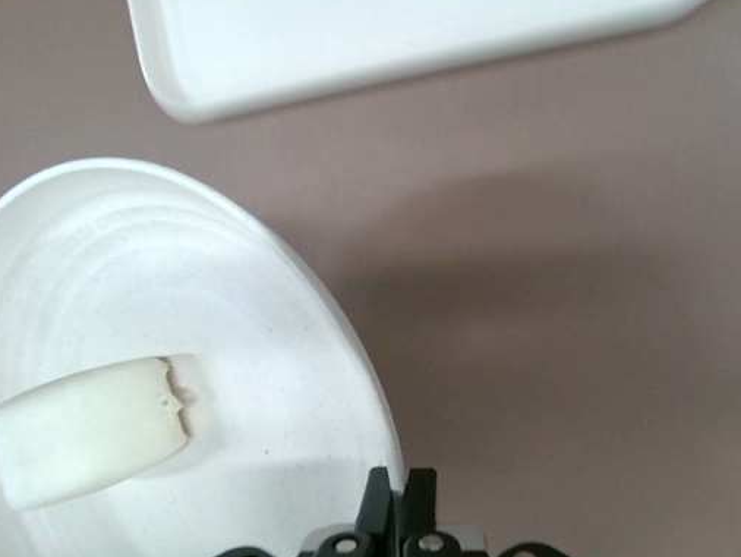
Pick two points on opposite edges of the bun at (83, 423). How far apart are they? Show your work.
Actual size ≈ 3.7 cm
Edge pixels: (68, 377), (105, 487)
Size in pixels = √((105 − 68)² + (487 − 377)²) = 116 px
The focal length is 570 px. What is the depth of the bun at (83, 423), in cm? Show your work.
Distance = focal length × actual size ÷ size in pixels = 570 × 3.7 ÷ 116 = 18.2 cm
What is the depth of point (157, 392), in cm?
18.6
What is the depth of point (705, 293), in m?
0.249
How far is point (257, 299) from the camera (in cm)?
17.2
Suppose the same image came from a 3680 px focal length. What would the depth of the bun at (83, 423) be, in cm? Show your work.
Distance = focal length × actual size ÷ size in pixels = 3680 × 3.7 ÷ 116 = 117.4 cm
